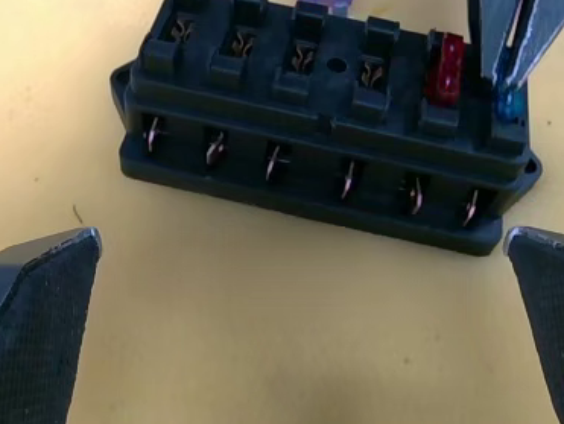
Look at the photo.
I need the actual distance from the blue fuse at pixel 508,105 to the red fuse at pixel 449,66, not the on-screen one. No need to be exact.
16 millimetres

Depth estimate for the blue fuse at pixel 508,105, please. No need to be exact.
129 millimetres

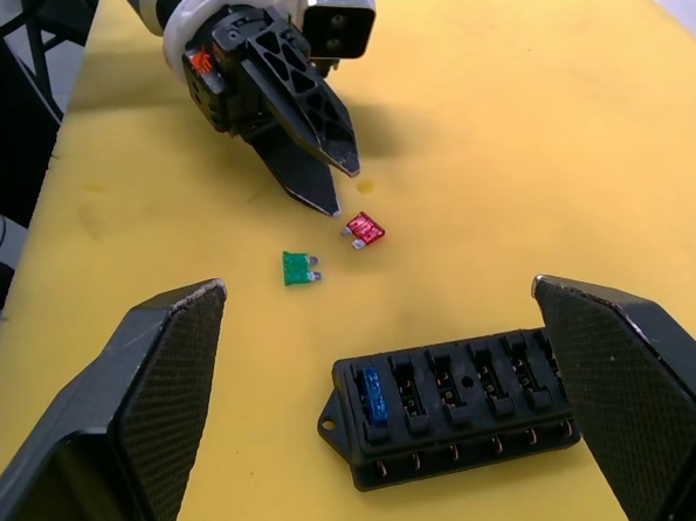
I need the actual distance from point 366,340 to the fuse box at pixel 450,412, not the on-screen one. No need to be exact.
60 millimetres

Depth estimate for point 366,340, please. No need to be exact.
222 millimetres

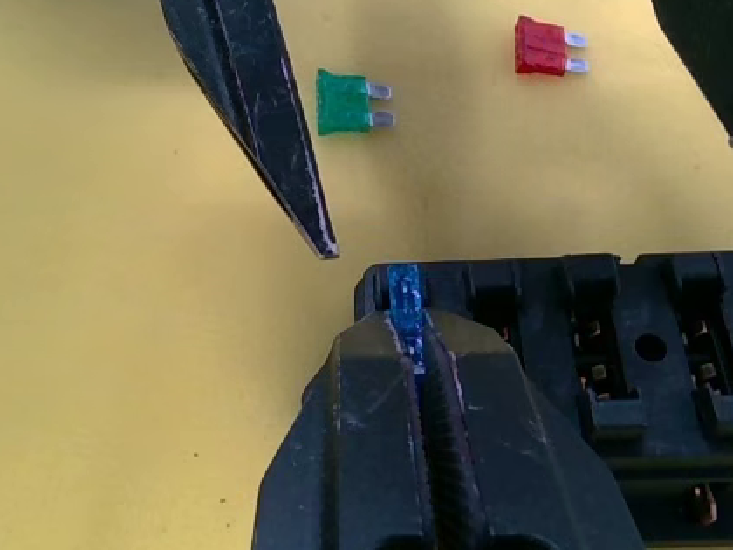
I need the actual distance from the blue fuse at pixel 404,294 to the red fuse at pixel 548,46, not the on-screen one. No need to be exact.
109 millimetres

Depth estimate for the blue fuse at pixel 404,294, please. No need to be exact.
107 millimetres

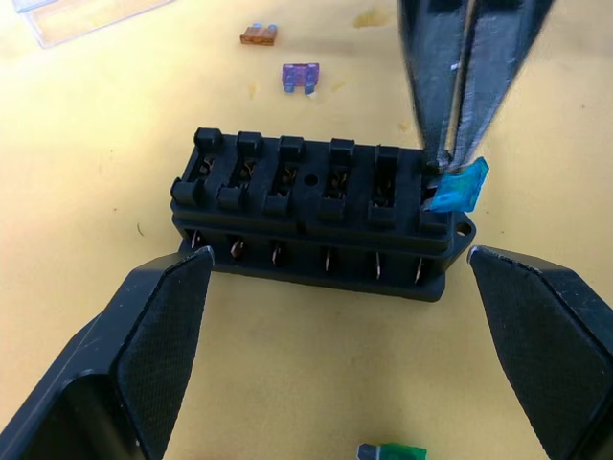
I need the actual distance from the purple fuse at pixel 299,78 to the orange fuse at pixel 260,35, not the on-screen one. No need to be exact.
48 millimetres

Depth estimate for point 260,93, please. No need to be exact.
196 millimetres

